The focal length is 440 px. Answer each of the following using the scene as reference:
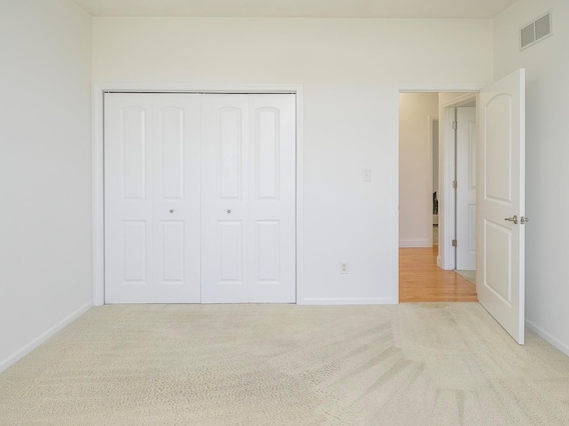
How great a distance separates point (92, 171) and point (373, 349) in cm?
282

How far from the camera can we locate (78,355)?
2.92 m

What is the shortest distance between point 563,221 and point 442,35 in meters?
1.97

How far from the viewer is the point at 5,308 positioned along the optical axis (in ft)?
9.04

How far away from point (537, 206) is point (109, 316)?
3.49m

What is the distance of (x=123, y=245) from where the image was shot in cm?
408

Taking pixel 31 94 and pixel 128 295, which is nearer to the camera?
pixel 31 94

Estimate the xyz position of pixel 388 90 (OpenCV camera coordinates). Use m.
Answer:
(0.93, -1.10, 3.95)

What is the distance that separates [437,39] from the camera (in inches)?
155

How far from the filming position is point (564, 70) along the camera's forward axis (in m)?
2.93

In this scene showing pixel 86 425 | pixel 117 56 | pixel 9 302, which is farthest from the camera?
pixel 117 56

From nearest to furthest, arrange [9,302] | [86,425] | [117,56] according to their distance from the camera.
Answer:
1. [86,425]
2. [9,302]
3. [117,56]

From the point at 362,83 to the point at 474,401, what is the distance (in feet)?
8.95

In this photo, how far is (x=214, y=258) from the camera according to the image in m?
4.09

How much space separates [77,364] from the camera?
9.09ft

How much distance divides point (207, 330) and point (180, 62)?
2335mm

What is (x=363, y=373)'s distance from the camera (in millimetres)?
2605

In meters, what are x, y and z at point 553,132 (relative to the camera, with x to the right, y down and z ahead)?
(1.87, -0.56, 3.06)

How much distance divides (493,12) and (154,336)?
3828 millimetres

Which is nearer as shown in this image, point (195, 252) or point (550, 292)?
point (550, 292)

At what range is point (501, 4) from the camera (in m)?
3.59

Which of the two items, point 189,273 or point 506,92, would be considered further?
point 189,273

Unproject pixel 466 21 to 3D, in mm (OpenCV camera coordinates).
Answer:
(1621, -1710, 3929)
